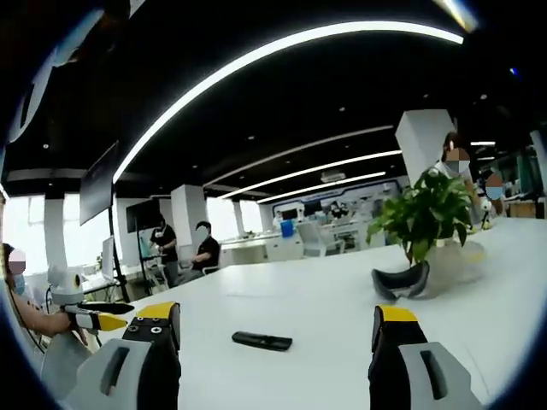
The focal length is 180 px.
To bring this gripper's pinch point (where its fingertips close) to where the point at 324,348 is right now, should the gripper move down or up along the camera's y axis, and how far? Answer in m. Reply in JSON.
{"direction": "down", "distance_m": 0.203}

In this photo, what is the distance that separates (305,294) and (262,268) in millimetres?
573

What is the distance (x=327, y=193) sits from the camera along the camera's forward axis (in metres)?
4.981

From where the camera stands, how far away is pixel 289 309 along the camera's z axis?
502 millimetres

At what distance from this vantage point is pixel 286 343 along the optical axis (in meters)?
0.311

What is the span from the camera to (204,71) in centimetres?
116.7

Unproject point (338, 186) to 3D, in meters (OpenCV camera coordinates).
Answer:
(1.821, -0.923, 4.872)

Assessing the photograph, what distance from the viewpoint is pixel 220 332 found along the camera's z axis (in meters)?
0.404

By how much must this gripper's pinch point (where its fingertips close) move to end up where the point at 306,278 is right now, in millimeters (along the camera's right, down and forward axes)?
(130, 215, 647)

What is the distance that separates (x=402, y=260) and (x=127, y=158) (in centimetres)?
309.5

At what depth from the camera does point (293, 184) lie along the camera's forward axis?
492.6 cm

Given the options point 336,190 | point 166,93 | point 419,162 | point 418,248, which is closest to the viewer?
point 418,248

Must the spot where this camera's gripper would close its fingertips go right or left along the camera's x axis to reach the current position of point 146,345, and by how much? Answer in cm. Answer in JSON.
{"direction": "left", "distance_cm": 6.9}

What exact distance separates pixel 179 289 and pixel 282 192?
4457 mm

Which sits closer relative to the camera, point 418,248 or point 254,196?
point 418,248

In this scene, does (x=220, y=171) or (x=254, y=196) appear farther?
(x=254, y=196)

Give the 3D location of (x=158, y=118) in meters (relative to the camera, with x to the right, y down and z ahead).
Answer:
(-1.270, -1.100, 1.437)

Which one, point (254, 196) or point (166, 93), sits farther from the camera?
point (254, 196)

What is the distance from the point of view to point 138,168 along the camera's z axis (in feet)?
8.566

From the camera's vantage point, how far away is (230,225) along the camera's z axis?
4.980 metres

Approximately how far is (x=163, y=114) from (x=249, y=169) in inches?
111.88

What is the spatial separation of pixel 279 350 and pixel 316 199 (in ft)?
16.261

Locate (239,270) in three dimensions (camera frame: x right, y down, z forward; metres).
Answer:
(-0.243, 0.355, 1.196)

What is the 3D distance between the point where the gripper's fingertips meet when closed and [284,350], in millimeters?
281

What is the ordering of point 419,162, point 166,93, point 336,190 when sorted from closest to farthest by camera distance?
point 166,93, point 419,162, point 336,190

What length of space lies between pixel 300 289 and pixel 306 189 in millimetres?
4542

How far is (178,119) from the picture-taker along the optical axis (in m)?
1.822
